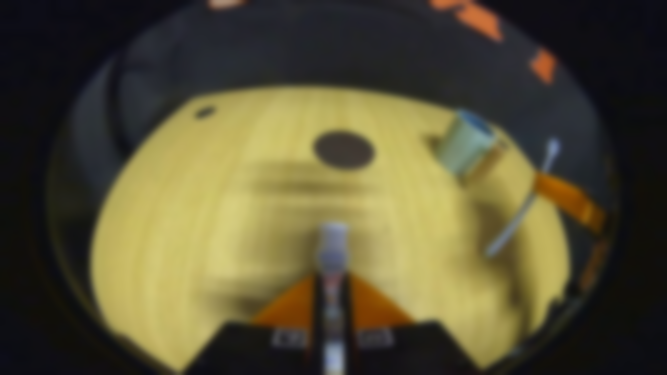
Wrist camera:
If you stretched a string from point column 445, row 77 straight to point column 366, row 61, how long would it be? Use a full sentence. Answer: Between point column 445, row 77 and point column 366, row 61, the distance is 238mm.
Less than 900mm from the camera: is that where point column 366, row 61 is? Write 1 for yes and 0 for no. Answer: 1
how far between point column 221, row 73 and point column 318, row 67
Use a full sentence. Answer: The 3D distance between point column 221, row 73 and point column 318, row 67 comes to 261mm.
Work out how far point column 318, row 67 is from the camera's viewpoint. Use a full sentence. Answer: The camera sees point column 318, row 67 at a depth of 384mm.
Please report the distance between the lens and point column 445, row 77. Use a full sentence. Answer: Point column 445, row 77 has a depth from the camera of 387mm.
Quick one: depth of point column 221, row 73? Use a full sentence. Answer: Seen from the camera, point column 221, row 73 lies at a depth of 351mm.
